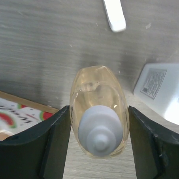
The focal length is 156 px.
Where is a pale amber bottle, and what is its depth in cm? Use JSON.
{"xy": [98, 113], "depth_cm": 11.2}
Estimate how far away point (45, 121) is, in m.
0.104
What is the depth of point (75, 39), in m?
0.318
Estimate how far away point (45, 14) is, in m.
0.307
